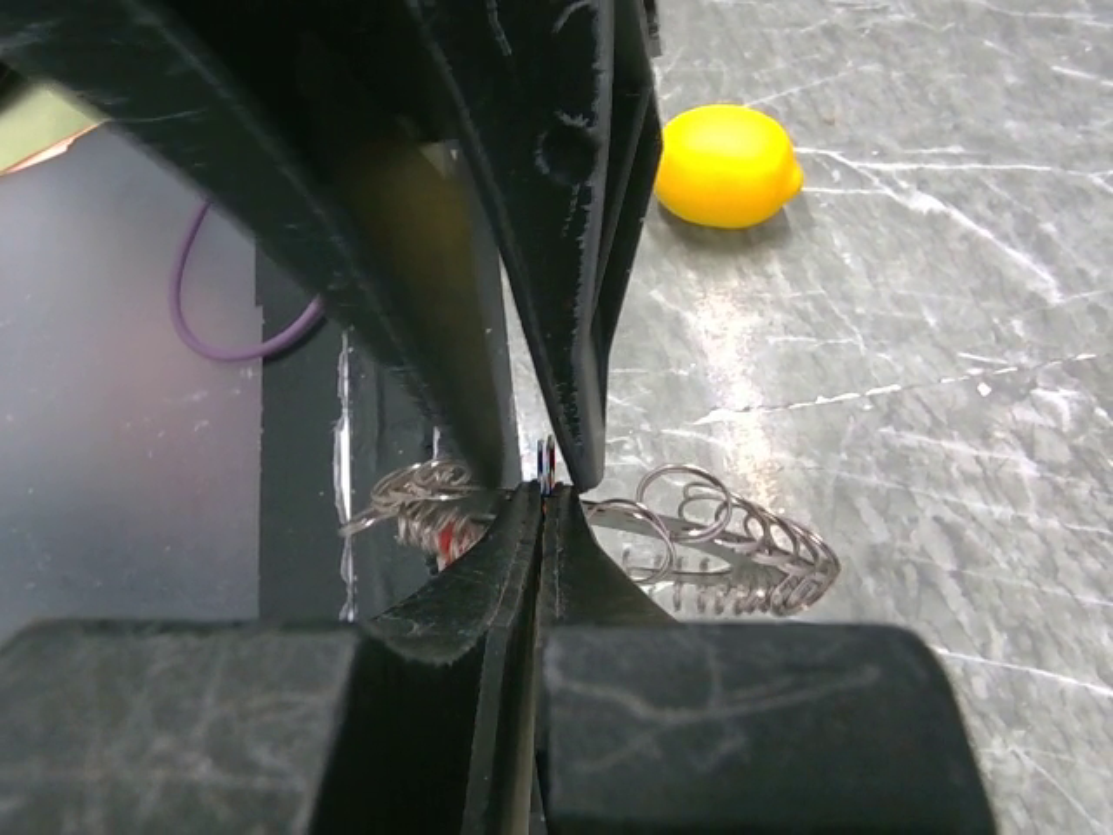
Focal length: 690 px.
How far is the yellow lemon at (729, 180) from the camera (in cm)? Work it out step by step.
Physical size ~ 6.6 cm
Opposite edges: (729, 105), (729, 227)
Size in pixels = 227 - 105 = 122 px
Depth = focal length * physical size / size in pixels = 690 * 6.6 / 122 = 37.3 cm
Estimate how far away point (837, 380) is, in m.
0.377
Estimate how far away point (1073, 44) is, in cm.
43.0
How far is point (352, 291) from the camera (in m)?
0.109
